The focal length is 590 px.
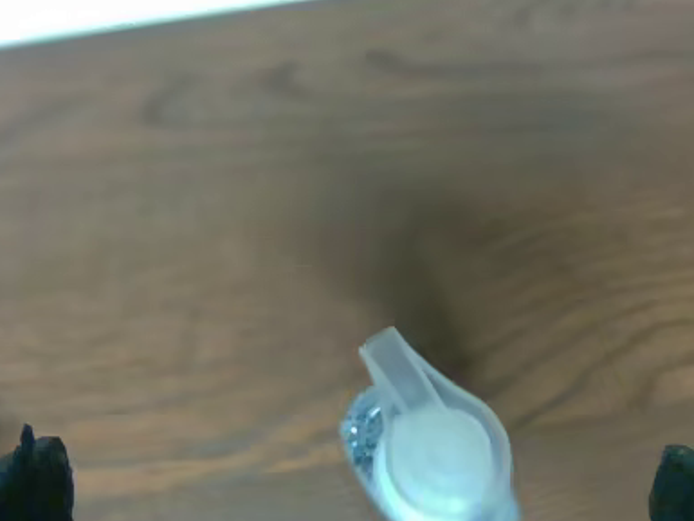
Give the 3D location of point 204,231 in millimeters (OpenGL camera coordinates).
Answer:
(-91, 18, -380)

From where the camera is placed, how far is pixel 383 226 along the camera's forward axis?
375 millimetres

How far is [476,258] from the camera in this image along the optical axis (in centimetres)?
36.2

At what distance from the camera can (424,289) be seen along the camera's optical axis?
14.00 inches

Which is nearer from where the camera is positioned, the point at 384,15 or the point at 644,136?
the point at 644,136

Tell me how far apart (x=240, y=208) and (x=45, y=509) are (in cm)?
30.7

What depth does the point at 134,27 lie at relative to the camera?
0.454 metres

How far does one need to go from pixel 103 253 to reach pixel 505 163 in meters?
0.268

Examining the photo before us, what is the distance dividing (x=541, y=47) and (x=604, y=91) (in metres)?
0.057

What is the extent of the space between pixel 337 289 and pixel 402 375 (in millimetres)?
190

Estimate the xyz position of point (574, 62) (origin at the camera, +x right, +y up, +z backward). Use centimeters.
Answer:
(16.5, 14.3, -42.2)

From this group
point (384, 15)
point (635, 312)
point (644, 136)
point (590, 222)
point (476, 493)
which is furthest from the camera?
point (384, 15)

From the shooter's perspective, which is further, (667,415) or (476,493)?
(667,415)

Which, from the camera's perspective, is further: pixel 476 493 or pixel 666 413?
pixel 666 413

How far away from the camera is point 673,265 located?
0.353 meters

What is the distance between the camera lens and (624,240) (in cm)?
36.2

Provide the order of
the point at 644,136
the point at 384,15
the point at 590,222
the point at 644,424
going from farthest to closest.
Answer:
the point at 384,15 > the point at 644,136 > the point at 590,222 > the point at 644,424

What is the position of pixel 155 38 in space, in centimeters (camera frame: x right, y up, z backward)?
(-14.4, 16.8, -44.9)

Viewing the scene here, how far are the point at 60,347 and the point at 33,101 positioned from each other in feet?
0.631

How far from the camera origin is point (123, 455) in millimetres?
324

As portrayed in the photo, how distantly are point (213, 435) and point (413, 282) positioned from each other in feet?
0.481

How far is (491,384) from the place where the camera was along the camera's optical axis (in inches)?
12.97

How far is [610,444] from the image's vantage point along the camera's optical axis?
1.025 feet
